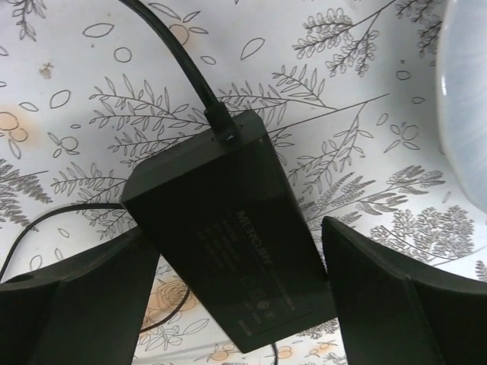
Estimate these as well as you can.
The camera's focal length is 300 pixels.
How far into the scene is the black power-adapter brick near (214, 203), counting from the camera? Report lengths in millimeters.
It's 108 mm away.

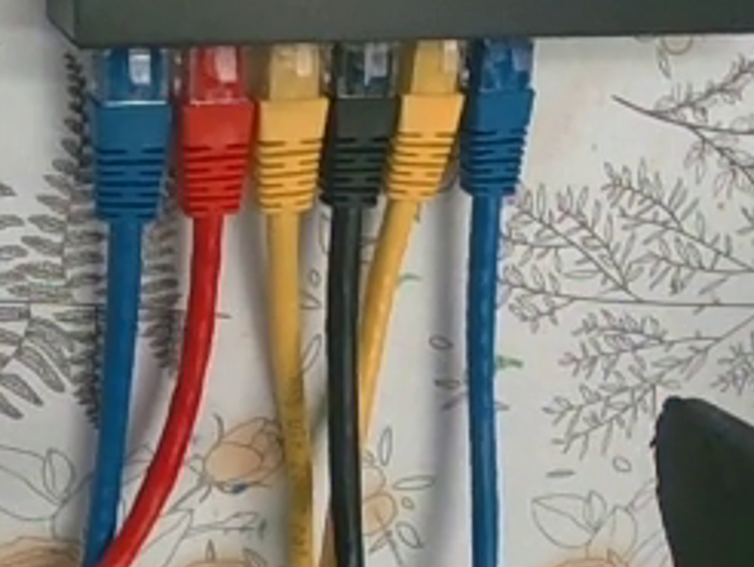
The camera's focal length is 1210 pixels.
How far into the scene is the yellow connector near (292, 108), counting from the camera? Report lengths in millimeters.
It's 215 mm away.

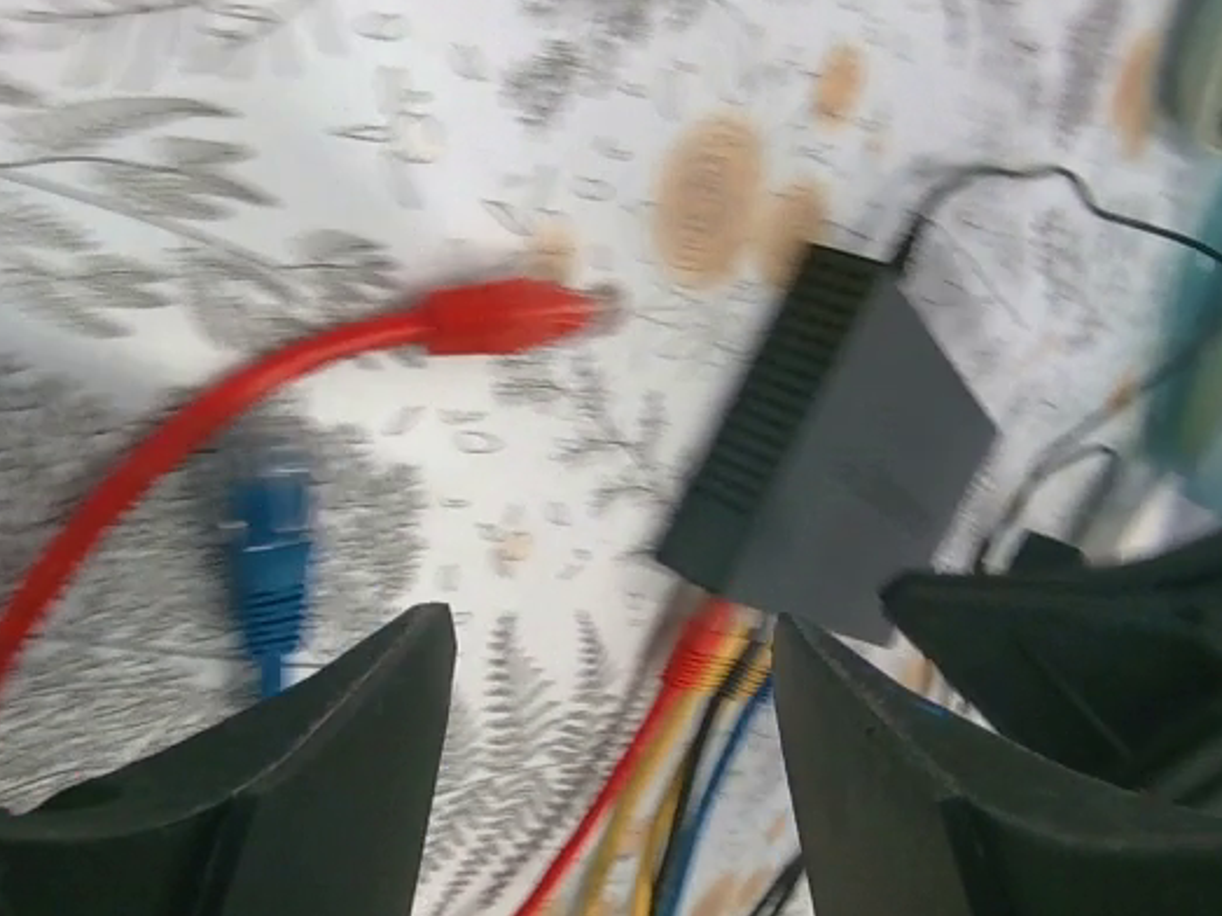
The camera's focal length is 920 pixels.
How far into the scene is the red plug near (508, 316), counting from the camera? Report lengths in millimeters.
It's 168 mm away.

